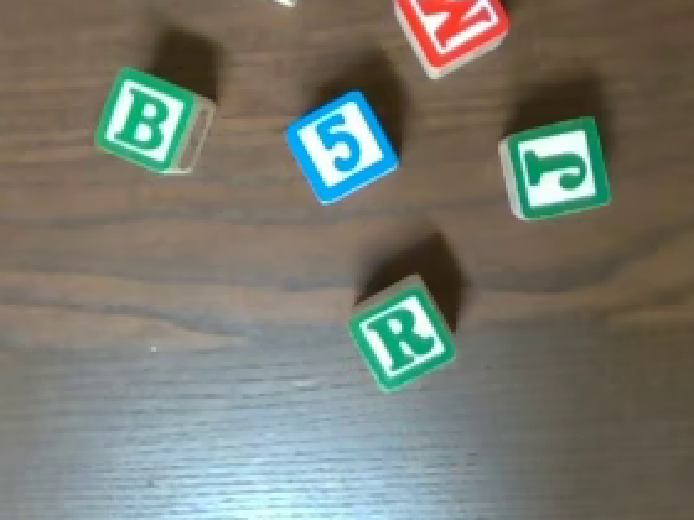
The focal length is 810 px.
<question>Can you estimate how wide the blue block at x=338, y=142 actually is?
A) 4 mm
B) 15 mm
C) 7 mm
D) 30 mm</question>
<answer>D) 30 mm</answer>
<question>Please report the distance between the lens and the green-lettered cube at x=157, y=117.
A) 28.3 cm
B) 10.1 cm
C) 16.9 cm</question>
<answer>A) 28.3 cm</answer>
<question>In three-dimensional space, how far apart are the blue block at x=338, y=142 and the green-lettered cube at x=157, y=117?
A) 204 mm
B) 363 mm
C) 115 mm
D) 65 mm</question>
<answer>D) 65 mm</answer>
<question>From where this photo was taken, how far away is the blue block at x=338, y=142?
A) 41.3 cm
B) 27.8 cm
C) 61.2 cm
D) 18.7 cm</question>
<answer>B) 27.8 cm</answer>
